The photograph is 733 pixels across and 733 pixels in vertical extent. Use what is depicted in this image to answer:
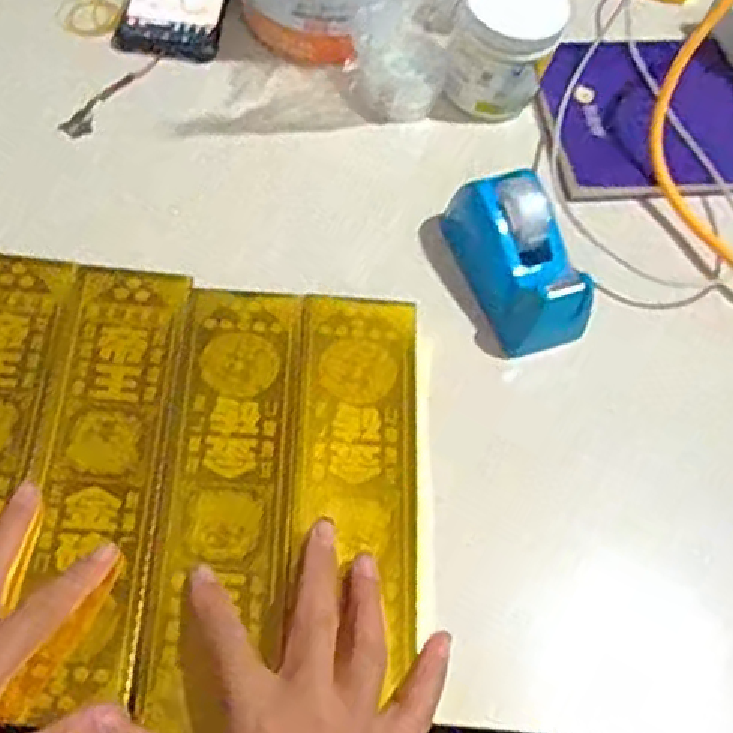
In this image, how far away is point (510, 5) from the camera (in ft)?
1.920

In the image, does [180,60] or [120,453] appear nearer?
[120,453]

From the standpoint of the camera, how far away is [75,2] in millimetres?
653

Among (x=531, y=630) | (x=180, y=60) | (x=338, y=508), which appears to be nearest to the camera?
(x=338, y=508)

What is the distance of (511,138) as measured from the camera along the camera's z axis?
63.3cm

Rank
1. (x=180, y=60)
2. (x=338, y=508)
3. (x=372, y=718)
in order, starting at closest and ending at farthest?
1. (x=372, y=718)
2. (x=338, y=508)
3. (x=180, y=60)

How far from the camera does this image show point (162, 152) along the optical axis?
1.966 ft

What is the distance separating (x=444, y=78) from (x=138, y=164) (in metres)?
0.228

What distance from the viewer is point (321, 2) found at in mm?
593

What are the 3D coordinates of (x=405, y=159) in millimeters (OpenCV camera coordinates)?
(28, -152, 628)

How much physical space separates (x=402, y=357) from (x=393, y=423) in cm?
4.1

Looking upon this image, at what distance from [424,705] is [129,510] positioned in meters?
0.175

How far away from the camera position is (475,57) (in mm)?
595

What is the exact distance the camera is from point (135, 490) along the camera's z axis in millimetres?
448

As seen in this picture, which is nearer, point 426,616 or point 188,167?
point 426,616

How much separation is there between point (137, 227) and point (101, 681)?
30.1 cm

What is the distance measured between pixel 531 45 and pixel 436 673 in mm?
411

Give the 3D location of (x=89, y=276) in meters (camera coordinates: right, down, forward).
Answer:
(-0.164, -0.053, 0.499)

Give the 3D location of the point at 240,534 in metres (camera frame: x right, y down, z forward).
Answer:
(-0.066, 0.087, 0.446)

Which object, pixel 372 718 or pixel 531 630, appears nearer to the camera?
pixel 372 718

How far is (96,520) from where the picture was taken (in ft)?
1.437

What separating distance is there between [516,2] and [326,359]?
28.8 cm

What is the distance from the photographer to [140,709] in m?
0.400
